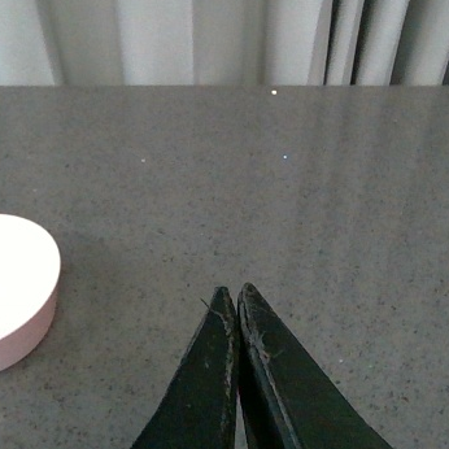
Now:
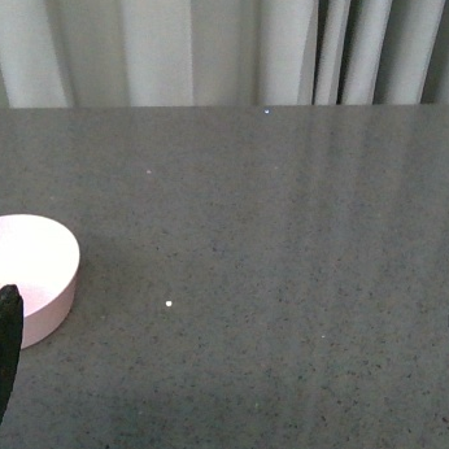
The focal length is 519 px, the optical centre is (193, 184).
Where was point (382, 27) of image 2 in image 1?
[404, 0]
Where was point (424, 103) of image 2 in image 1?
[447, 84]
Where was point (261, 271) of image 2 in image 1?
[269, 280]
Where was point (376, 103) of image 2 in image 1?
[395, 83]
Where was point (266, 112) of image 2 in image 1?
[273, 93]
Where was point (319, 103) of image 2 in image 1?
[332, 82]
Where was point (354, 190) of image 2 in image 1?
[373, 183]
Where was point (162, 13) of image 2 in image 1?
out of view
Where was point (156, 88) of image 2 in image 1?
[153, 66]
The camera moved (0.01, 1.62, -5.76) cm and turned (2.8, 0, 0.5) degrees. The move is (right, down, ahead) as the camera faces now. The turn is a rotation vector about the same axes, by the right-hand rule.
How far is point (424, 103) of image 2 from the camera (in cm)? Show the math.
Same point in image 1: (447, 84)
Lens distortion: small
Without the rotation = (447, 84) rotated by (-2.8, 0, -0.5) degrees = (444, 108)
Shift in x = 444 − 424 = 20 px
Pixels from centre = 444 − 193 = 251 px
Depth = (focal length × move right − pixels from centre × move ahead) ÷ shift = (519 × 0.01 − 251 × (-5.76)) ÷ 20 = (5.19 − (-1445.76)) ÷ 20 = 1450.95 ÷ 20 = 72.5 cm
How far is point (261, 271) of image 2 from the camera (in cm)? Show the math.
Same point in image 1: (269, 280)
Lens distortion: small
Without the rotation = (269, 280) rotated by (-2.8, 0, -0.5) degrees = (271, 306)
Shift in y = 306 − 271 = 35 px
Pixels from centre = 306 − 184 = 122 px
Depth = (focal length × move down − pixels from centre × move ahead) ÷ shift = (519 × 1.62 − 122 × (-5.76)) ÷ 35 = (840.78 − (-702.72)) ÷ 35 = 1543.5 ÷ 35 = 44.1 cm
